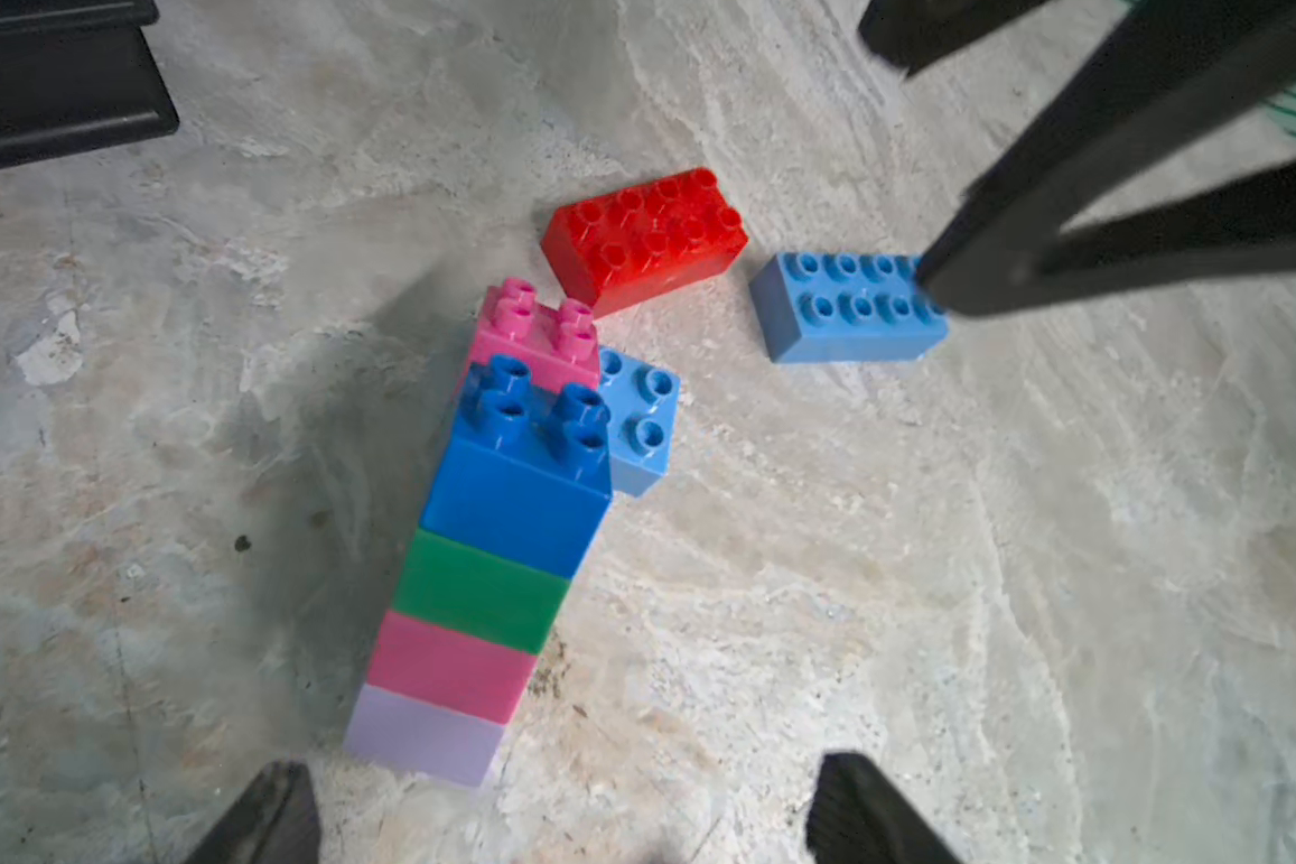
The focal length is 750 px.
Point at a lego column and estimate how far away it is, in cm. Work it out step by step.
Location: (490, 572)
Edge pixels: (423, 513), (580, 563)
Span in pixels = √((580 - 423)² + (563 - 513)²) = 165 px
Real span ≈ 3.1 cm
Depth = focal length × real span / span in pixels = 750 × 3.1 / 165 = 14.1 cm
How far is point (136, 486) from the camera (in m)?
0.190
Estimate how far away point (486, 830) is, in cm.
17.8
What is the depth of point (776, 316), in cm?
26.0
